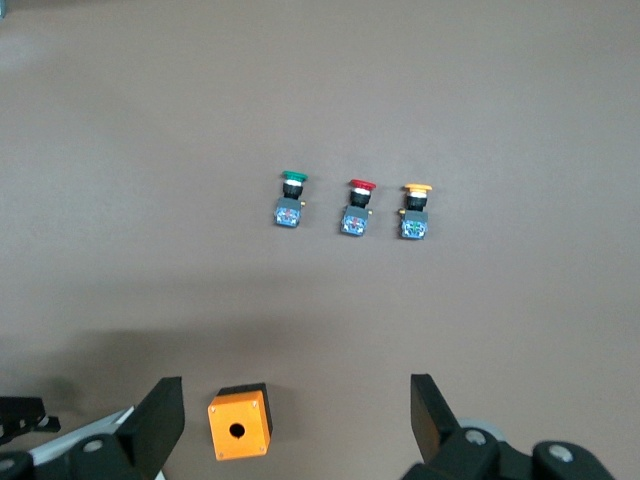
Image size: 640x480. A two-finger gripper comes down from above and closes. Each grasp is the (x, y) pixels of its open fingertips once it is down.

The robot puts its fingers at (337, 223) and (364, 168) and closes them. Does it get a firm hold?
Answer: No

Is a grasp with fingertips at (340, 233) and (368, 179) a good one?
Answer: Yes

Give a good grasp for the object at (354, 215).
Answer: [[339, 203], [375, 212]]

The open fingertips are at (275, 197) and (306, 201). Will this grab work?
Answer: Yes

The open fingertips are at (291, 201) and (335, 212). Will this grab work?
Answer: No

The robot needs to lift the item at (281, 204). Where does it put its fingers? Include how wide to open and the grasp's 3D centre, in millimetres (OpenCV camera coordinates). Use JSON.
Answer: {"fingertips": [[274, 195], [309, 203]], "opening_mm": 53, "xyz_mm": [-45, -62, 570]}

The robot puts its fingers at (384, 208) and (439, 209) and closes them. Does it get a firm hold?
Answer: Yes

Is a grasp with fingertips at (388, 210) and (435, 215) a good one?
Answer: Yes

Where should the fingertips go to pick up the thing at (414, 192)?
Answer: [[392, 210], [431, 213]]

